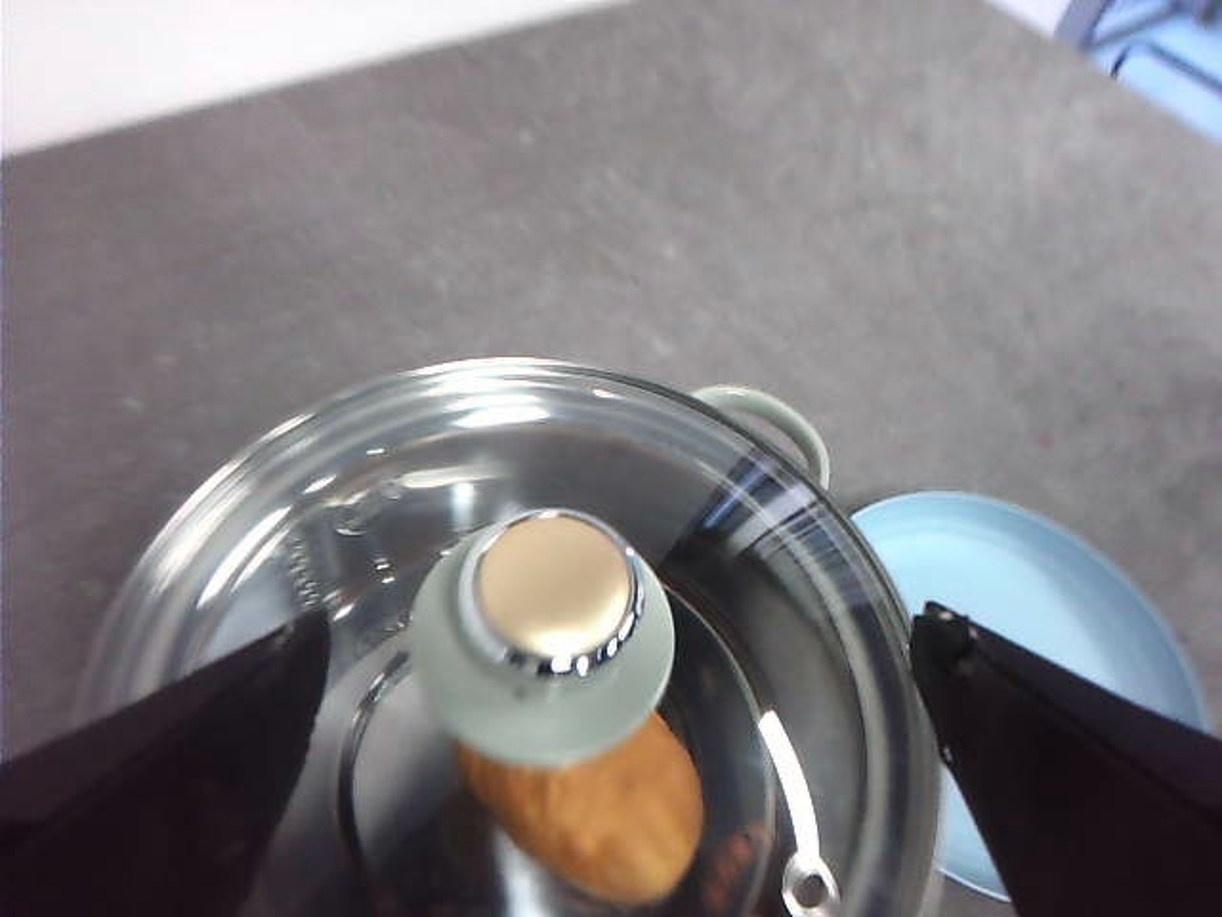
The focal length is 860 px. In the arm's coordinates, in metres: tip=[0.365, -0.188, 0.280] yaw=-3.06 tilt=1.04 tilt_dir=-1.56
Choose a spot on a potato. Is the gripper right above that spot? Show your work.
Potato: at (596, 820)
Spot straight below the gripper: below the image
Gap right in the image: about 0.010 m
Gap up in the image: about 0.020 m
Image right, in the arm's axes = (cos(yaw), sin(yaw)) = (cos(-3.06), sin(-3.06)) = (-0.997, -0.082)
Image up, in the arm's axes = (-sin(yaw), cos(yaw)) = (0.082, -0.997)
Move = gap right * image right + gap up * image up = 0.010 * (-0.997, -0.082) + 0.020 * (0.082, -0.997) = (-0.008, -0.021) m
New position = tip + move = (0.365, -0.188) + (-0.008, -0.021) = (0.357, -0.209) m
Length of the move = sqrt((-0.008)^2 + (-0.021)^2) = 0.022 m
Lined up (within 0.02 m)? 0.022 >= 0.02, so no
